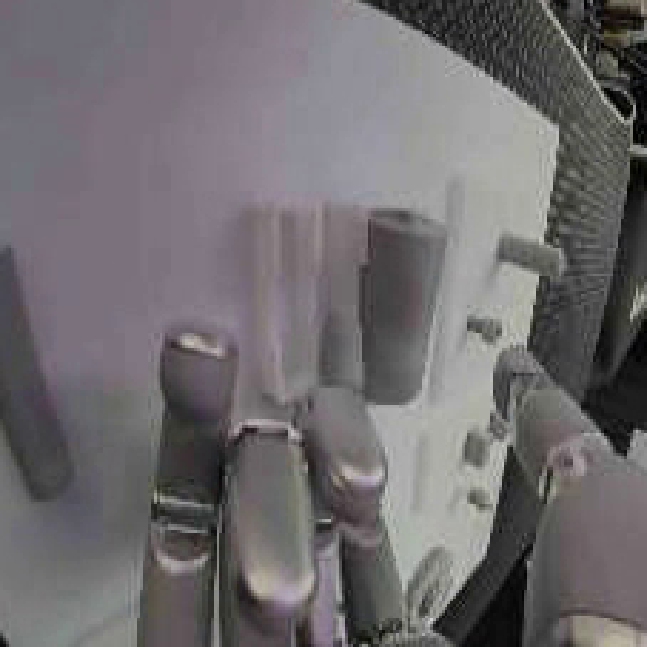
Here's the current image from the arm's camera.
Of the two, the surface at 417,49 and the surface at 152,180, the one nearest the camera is the surface at 152,180.
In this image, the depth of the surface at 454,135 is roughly 185mm.
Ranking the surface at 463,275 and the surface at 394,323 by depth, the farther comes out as the surface at 463,275.
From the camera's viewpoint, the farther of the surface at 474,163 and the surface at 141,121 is the surface at 474,163.
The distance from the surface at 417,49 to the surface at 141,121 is 119mm.
